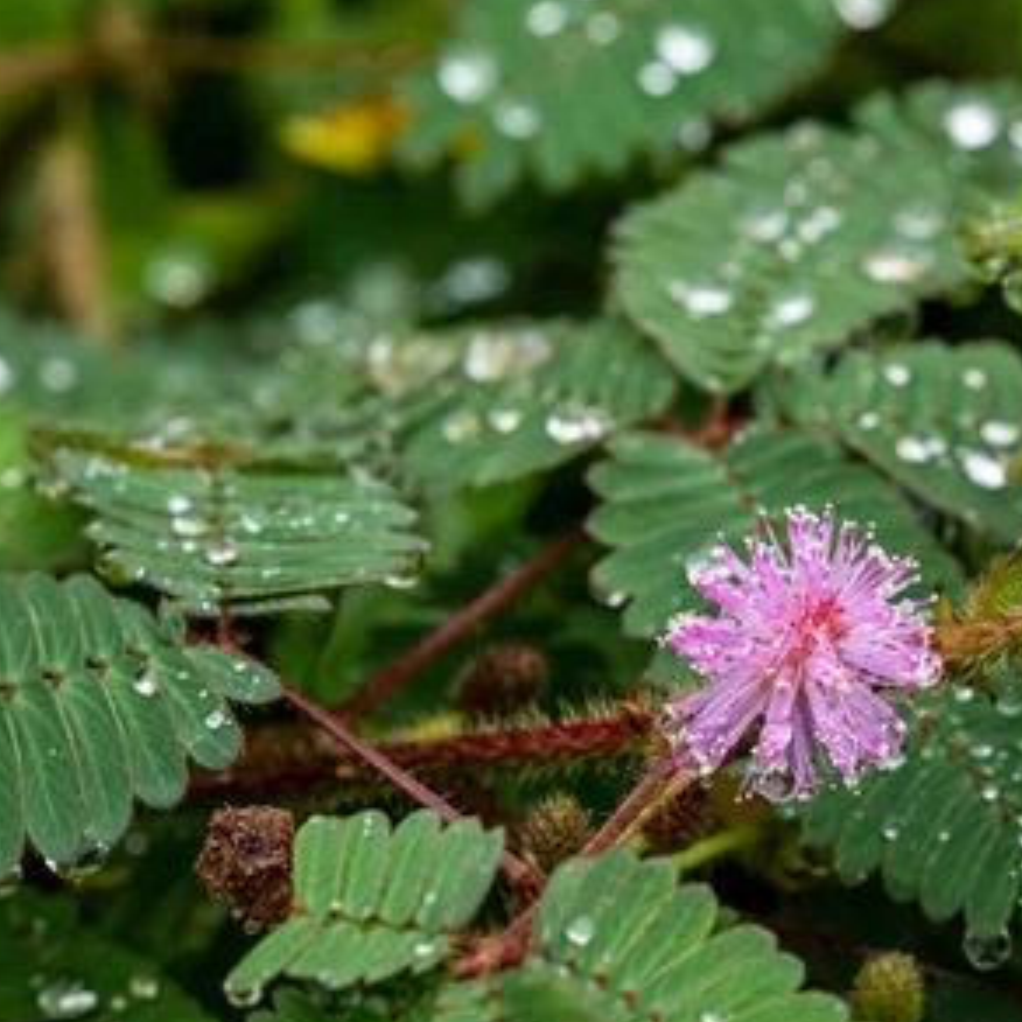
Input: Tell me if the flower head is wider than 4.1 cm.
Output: nope
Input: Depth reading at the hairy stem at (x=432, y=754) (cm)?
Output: 24.1
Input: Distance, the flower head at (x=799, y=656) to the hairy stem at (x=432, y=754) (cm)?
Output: 3.8
